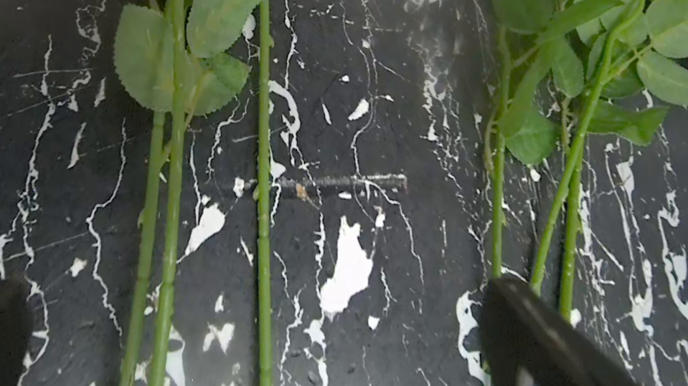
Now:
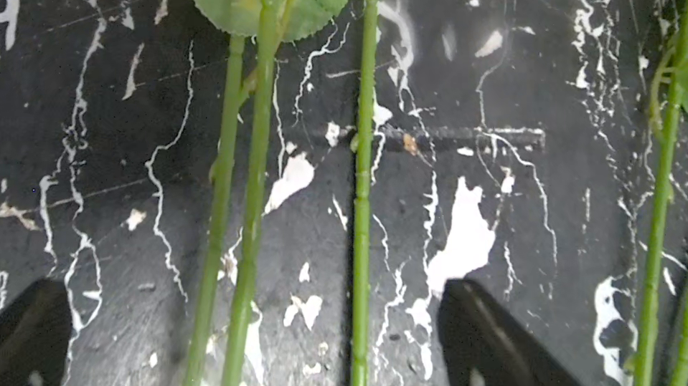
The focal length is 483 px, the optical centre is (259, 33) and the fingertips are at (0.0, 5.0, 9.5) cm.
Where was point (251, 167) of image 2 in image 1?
[169, 217]
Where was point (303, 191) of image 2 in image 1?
[216, 235]
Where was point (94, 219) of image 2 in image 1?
[43, 268]
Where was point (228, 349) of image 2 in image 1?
[152, 370]
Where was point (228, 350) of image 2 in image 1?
[152, 371]
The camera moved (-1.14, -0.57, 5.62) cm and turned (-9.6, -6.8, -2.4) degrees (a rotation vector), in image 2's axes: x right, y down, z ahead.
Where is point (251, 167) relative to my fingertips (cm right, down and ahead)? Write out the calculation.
In image 1: (169, 217)
Lens distortion: small, but non-square pixels can throw off triangulation
Estimated depth ≈ 15.8 cm
Right of the camera ≈ -0.3 cm
Down from the camera ≈ 4.1 cm
Offset = (right, down, depth) − fingertips = (-0.3, 4.1, 15.8) − (0.0, 5.0, 9.5) = (-0.3, -0.9, 6.3) cm
Between the fingers? no
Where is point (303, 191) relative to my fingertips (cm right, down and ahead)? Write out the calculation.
In image 1: (216, 235)
Lens distortion: small, but non-square pixels can throw off triangulation
Estimated depth ≈ 17.5 cm
Right of the camera ≈ 1.6 cm
Down from the camera ≈ 5.4 cm
Offset = (right, down, depth) − fingertips = (1.6, 5.4, 17.5) − (0.0, 5.0, 9.5) = (1.6, 0.4, 8.0) cm
Between the fingers? no
